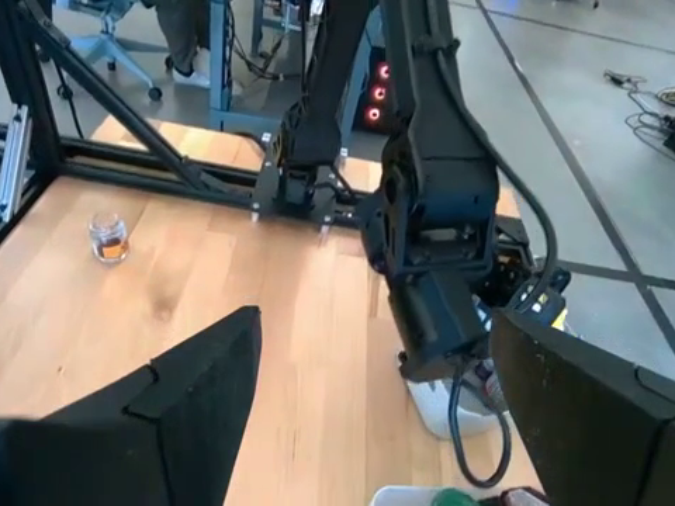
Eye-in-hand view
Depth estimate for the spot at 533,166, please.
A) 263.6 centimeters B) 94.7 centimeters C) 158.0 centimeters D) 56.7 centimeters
A) 263.6 centimeters
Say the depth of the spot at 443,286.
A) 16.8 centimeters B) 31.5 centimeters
B) 31.5 centimeters
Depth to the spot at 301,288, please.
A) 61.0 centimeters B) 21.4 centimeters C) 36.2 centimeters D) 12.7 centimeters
A) 61.0 centimeters
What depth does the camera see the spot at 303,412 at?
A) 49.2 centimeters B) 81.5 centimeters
A) 49.2 centimeters
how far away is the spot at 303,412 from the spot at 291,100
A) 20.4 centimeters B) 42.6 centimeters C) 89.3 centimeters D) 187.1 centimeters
D) 187.1 centimeters
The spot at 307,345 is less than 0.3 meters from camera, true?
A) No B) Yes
A) No
